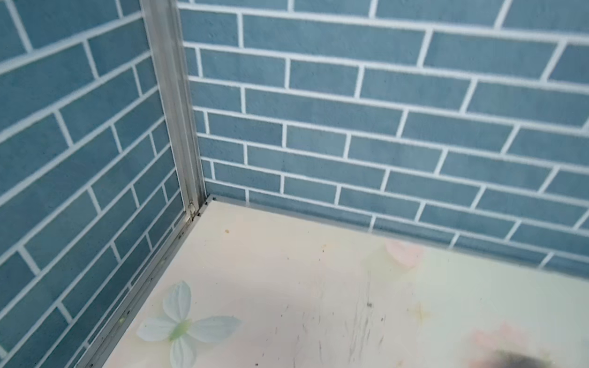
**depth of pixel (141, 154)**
43.0 cm.

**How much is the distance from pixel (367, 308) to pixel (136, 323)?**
28.3 cm.

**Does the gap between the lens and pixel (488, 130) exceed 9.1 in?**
Yes.

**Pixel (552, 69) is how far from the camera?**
37.2 cm.

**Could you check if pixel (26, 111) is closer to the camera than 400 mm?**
Yes.

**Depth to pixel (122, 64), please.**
37.5 cm.

